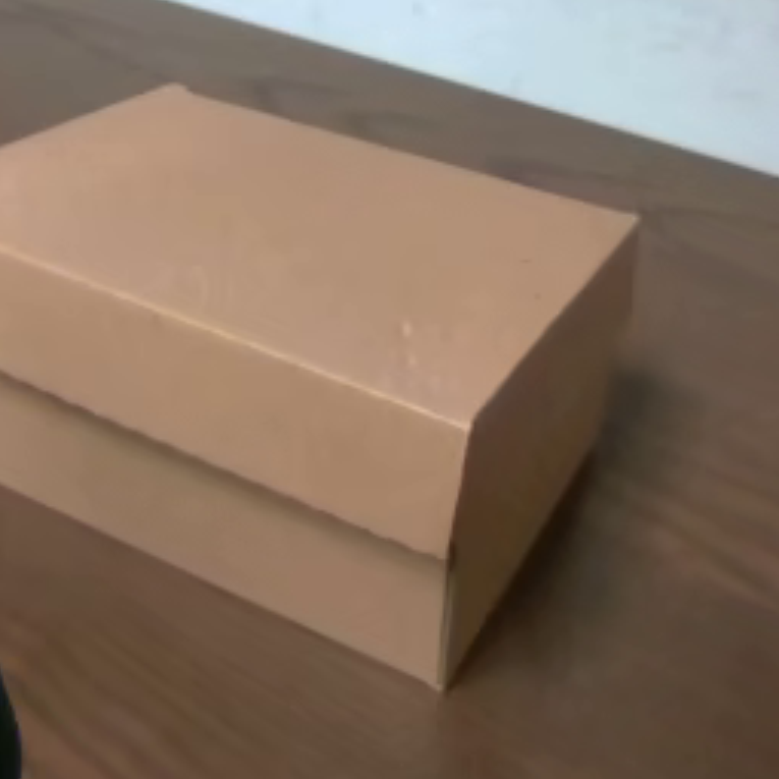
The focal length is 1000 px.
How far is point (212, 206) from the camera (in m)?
0.301
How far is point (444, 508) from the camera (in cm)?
23.7
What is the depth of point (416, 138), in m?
0.615
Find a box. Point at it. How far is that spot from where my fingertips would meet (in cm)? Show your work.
Where the fingertips would meet: at (474, 735), depth: about 9.5 cm
Box: at (273, 325), depth: about 25.2 cm
Ahead = object depth - fingertip depth = 25.2 - 9.5 = 15.7 cm
Right of the fingertips: about -5.1 cm
Down from the fingertips: about -4.6 cm
Total distance = sqrt(ahead^2 + right^2 + down^2) = sqrt(15.7^2 + (-5.1)^2 + (-4.6)^2) = 17.1 cm
